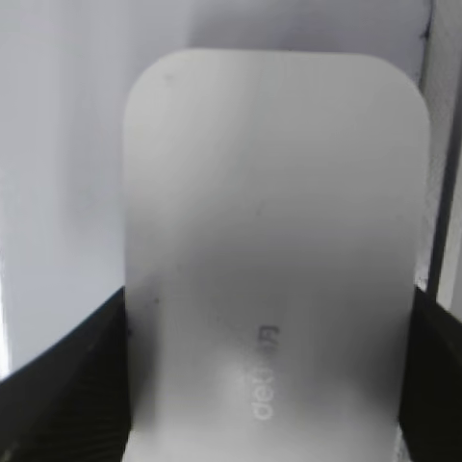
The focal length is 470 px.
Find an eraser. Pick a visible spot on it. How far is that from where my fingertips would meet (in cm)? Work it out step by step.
Where the fingertips would meet: pixel (264, 312), depth ≈ 12.1 cm
Eraser: pixel (271, 220), depth ≈ 9.8 cm
Forward = object depth - fingertip depth = 9.8 - 12.1 = -2.3 cm
Right of the fingertips ≈ 0.2 cm
Down from the fingertips ≈ -2.4 cm
Total distance = sqrt(forward^2 + right^2 + down^2) = sqrt((-2.3)^2 + 0.2^2 + (-2.4)^2) = 3.3 cm
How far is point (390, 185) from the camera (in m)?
0.10
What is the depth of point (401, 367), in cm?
10.2
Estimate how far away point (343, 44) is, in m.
0.13
